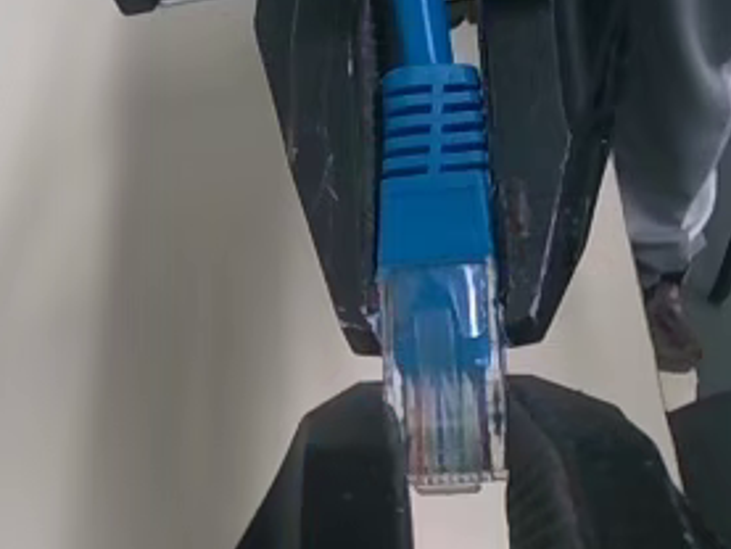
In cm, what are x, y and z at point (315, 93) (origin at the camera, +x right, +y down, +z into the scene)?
(-0.5, -1.8, 10.7)

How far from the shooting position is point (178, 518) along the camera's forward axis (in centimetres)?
20.2

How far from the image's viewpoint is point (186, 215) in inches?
10.09

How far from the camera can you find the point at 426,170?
10.0 centimetres

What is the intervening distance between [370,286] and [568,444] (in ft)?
0.094

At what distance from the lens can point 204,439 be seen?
215 millimetres

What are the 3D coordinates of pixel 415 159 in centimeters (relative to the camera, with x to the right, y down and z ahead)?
(0.5, -1.1, 10.0)

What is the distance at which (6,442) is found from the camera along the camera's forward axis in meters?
0.207

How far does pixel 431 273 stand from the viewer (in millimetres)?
94

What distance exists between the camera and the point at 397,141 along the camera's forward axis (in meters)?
0.101

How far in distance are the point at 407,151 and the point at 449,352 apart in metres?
0.021

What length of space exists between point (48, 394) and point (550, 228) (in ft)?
0.477

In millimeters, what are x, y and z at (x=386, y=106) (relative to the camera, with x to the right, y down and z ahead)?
(2, -17, 104)

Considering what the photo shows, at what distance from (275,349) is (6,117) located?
9.9cm

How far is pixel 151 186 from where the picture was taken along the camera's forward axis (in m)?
0.261

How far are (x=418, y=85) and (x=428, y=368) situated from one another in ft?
0.094

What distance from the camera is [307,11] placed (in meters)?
0.112
